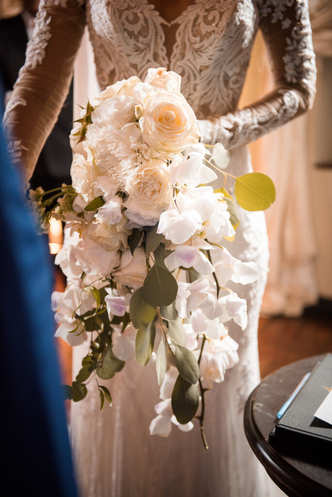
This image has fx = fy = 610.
Query: What depth does the camera see the blue pen at, in cm? Round it. Return JSON.
Result: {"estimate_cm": 91}
Query: What is the distance between the camera and the white rose @ <148, 190>, in cm? Round it. Return JSON.
Result: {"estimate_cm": 78}
Query: Of the two, pixel <18, 298> and pixel <205, 326>, which one is farther back? Return JSON.
Result: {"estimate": "pixel <205, 326>"}
Query: Pixel <116, 178> and pixel <267, 21>: which of them is farther from the lens? Return JSON.
Result: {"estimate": "pixel <267, 21>"}
Query: Would you say the cascading bridal bouquet sits under 100 cm away from the camera? Return JSON.
Result: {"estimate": true}
Query: Give the depth of the green eucalyptus leaf @ <184, 400> relative to the camera. [cm] Round it. Return JSON.
Result: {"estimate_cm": 88}
